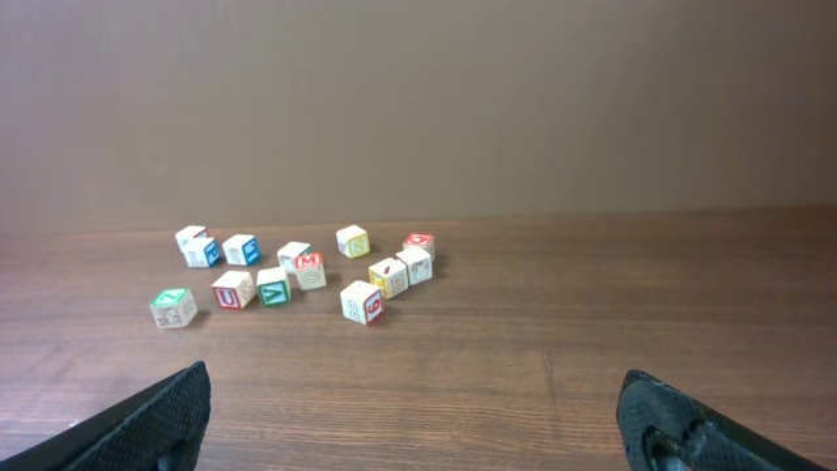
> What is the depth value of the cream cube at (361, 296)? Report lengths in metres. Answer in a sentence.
Relative to the camera, the cream cube at (361, 296) sits at a depth of 0.415 metres.
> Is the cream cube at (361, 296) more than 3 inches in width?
no
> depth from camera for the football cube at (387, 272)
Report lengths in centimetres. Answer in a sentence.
Measured from the camera, the football cube at (387, 272) is 44.9 centimetres away.
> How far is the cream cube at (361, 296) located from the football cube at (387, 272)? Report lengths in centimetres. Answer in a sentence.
The real-world distance between the cream cube at (361, 296) and the football cube at (387, 272) is approximately 4.6 centimetres.
